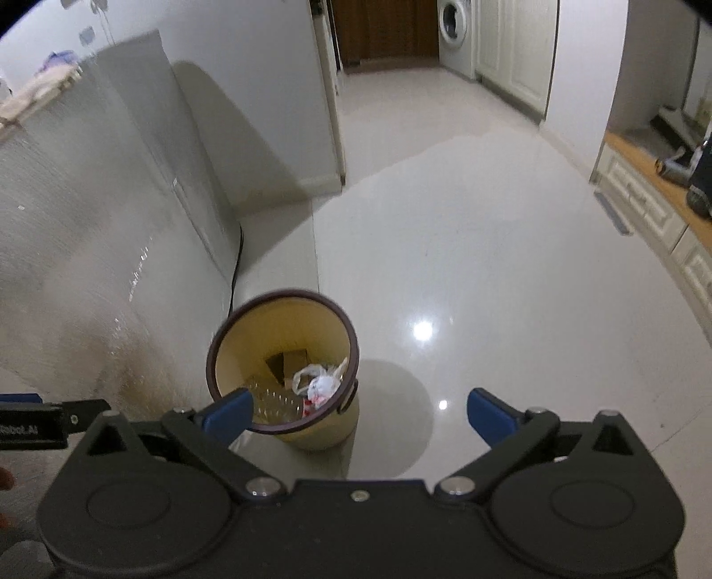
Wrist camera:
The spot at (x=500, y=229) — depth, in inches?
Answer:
Around 37.8 in.
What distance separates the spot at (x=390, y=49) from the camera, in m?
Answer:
Estimated at 2.232 m.
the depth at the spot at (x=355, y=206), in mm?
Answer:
Depth: 1086 mm.
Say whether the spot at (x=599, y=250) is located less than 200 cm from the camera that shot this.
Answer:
yes
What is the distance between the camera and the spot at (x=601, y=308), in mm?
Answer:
Looks like 758 mm.
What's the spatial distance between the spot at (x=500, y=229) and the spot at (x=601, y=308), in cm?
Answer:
Around 40.0 cm, point to point.
